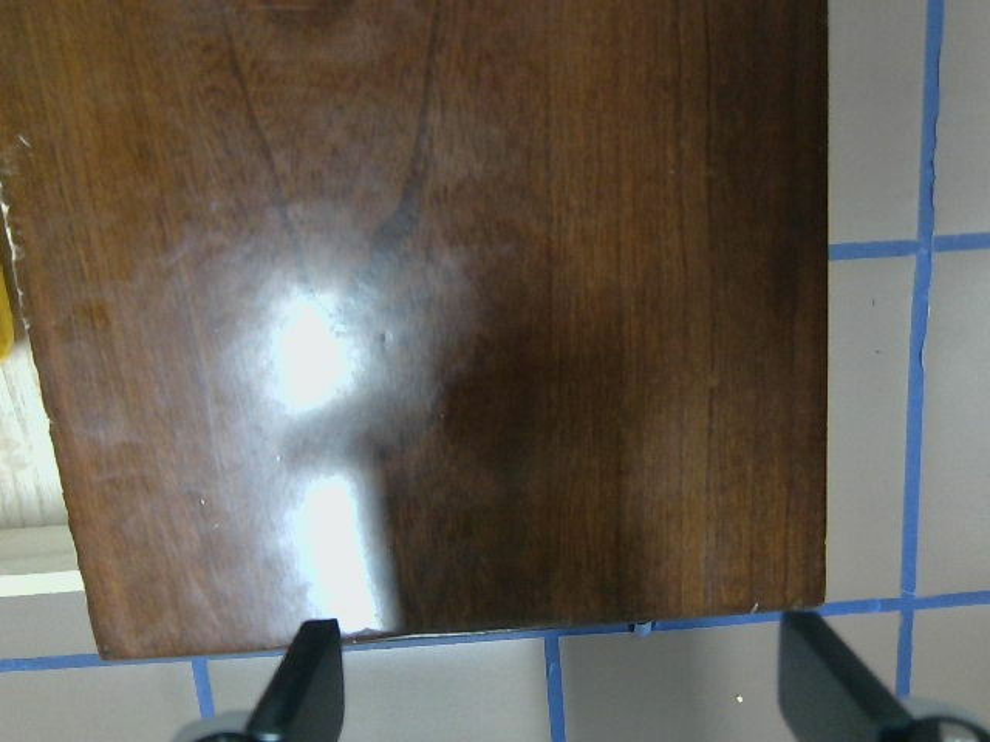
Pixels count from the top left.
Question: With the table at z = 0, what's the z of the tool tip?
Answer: 2.6 in

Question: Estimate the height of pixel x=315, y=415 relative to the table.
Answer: 0.0 in

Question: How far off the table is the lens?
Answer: 8.3 in

